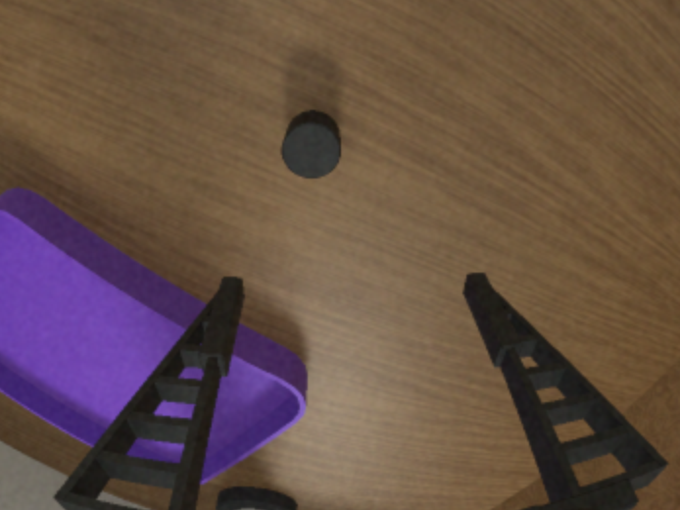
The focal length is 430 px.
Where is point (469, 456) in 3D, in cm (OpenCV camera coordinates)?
(12.4, 19.8, 37.3)

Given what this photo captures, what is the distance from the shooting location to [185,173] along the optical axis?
0.207 meters

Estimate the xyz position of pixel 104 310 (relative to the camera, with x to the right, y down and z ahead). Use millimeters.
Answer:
(-158, 42, 258)

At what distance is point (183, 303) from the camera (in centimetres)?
24.3

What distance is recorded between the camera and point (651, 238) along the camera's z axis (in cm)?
23.7

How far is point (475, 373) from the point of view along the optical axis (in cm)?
29.9

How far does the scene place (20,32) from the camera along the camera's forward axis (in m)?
0.157

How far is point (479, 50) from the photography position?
17.3cm

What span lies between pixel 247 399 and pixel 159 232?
0.149m

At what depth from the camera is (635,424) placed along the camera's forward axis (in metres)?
0.429

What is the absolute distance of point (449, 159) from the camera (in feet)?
0.672

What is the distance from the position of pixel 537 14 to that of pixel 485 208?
0.344 feet
